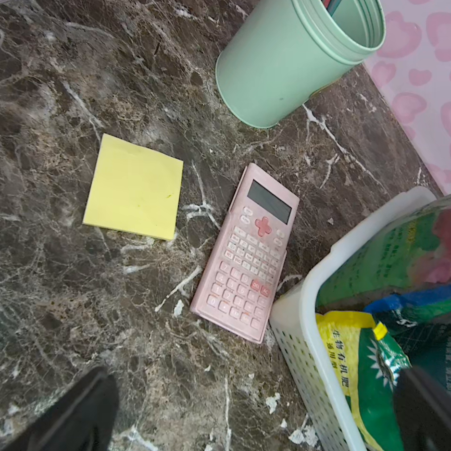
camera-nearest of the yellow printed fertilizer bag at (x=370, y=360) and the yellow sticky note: The yellow printed fertilizer bag
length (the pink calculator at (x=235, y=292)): 0.158m
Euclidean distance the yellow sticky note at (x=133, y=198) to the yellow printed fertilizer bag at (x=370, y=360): 0.230m
